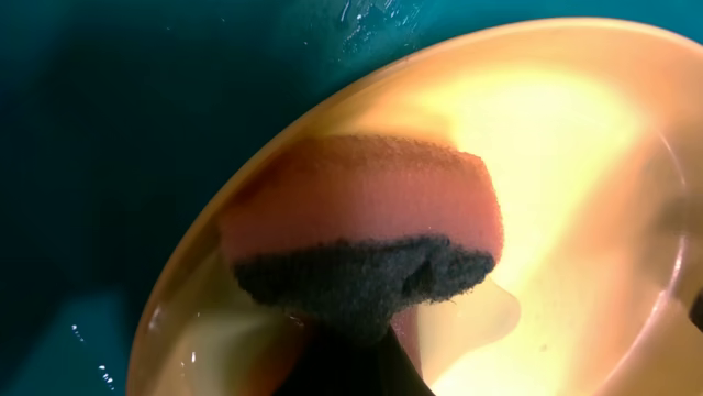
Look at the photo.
**Given 20 centimeters, is the point at (60, 223) nearer the camera than that? Write 1 for yes and 0 for no.**
1

**Distance of the point at (644, 178) from the lens (cm)? Digits only.**
10.7

**Not the pixel distance, the real one: how far is the point at (644, 178) from the point at (592, 68) (cm)? Digits only.**
4.6

**Compute the depth of the point at (506, 218) in camera coordinates. (Unit: cm) Digits only.**
9.8

**What's the distance to the point at (387, 22) from the camera position (cm)? Digits only.**
7.6

**Find the depth of the point at (592, 68). (Unit: cm) Digits only.**
8.4

